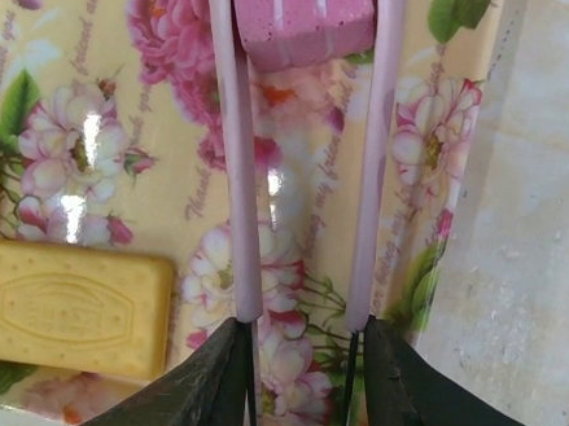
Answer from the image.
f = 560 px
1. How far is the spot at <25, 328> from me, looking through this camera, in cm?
Roughly 16.4 centimetres
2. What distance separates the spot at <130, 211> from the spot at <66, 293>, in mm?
Roughly 29 millimetres
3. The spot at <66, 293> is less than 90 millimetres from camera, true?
No
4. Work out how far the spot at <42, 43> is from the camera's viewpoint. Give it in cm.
Roughly 17.1 centimetres
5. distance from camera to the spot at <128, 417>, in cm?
Roughly 8.2 centimetres
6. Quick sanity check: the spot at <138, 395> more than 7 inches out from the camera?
No
